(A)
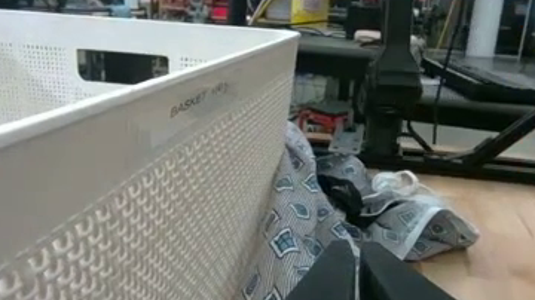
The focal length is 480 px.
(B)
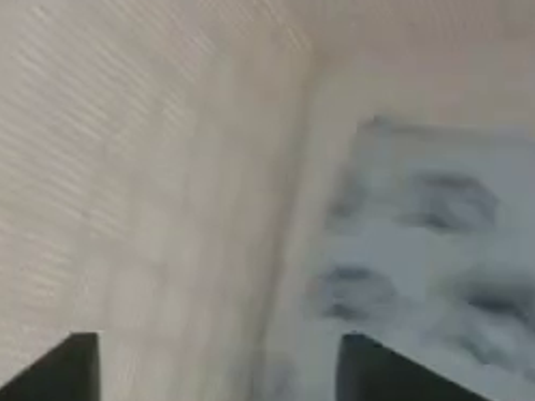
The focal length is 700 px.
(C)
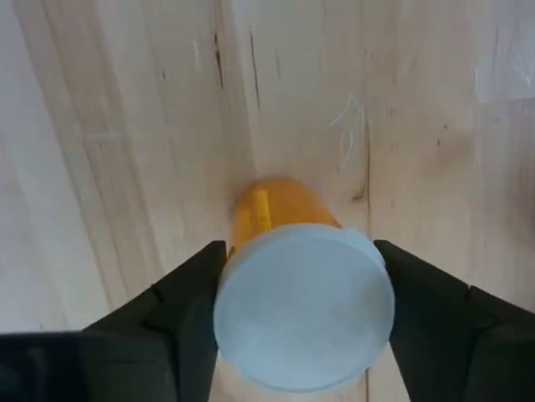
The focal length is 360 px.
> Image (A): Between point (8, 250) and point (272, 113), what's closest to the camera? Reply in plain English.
Out of point (8, 250) and point (272, 113), closest to the camera is point (8, 250).
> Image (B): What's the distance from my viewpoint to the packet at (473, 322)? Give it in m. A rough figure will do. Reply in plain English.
The estimated depth of the packet at (473, 322) from the camera is 0.27 m.
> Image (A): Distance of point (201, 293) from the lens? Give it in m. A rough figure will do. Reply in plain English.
The camera is separated from point (201, 293) by 0.20 m.
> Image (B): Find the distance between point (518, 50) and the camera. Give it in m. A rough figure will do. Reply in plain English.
The depth of point (518, 50) is 0.32 m.
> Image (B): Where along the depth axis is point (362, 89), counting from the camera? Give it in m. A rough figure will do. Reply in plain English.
Point (362, 89) sits 0.34 m from the camera.
